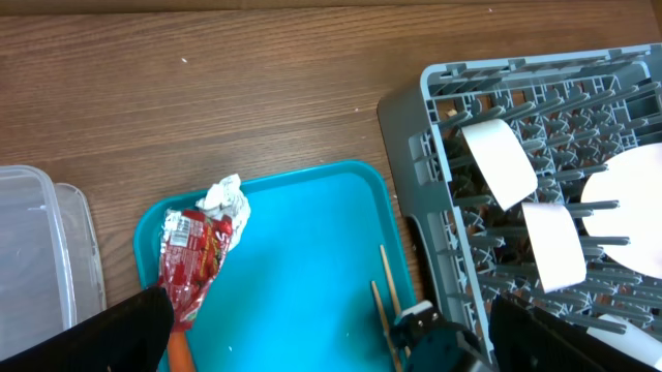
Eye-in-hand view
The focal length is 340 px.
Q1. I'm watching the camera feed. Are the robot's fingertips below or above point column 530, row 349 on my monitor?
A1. above

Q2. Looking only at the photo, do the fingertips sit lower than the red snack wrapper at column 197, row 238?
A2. yes

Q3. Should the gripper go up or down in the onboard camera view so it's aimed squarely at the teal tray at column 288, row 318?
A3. down

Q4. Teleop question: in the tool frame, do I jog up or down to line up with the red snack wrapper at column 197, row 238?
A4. down

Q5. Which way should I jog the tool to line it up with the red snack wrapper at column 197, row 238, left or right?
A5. left

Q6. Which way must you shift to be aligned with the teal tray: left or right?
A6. left

